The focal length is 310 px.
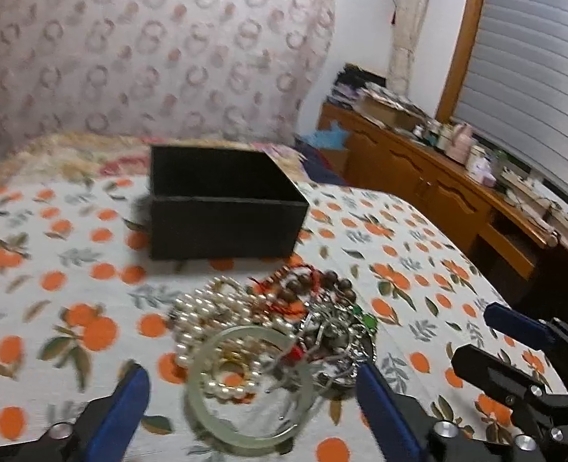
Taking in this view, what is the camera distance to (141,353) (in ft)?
0.532

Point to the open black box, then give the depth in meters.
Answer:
[224,209], 0.230 meters

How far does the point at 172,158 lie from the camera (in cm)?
31.0

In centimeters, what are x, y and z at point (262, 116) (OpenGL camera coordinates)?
(-14.0, 83.3, -214.5)

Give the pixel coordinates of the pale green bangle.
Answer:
(249,429)

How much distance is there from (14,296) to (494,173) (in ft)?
6.199

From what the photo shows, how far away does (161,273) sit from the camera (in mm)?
226

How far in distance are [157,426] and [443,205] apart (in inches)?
61.29

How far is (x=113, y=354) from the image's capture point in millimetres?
154

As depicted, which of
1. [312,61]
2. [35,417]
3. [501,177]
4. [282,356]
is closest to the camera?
[35,417]

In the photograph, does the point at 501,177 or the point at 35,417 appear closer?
the point at 35,417

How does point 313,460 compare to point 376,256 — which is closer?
point 313,460

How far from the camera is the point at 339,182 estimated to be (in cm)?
132.6

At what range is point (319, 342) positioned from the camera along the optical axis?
0.585 feet

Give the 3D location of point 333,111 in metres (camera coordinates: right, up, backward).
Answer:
(0.378, 0.900, -2.193)

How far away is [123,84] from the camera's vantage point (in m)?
1.647

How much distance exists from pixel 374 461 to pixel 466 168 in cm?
178.3

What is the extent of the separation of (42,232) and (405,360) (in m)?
0.337

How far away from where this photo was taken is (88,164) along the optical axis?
0.986m
